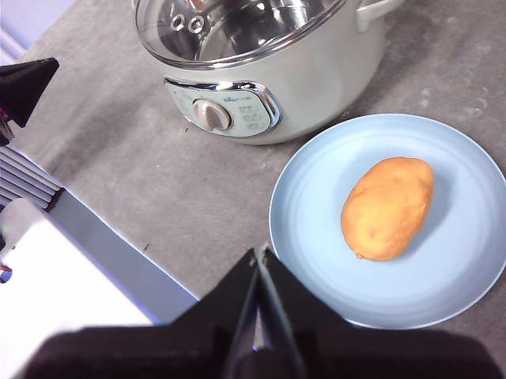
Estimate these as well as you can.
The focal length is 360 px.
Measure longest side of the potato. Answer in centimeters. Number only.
9.4
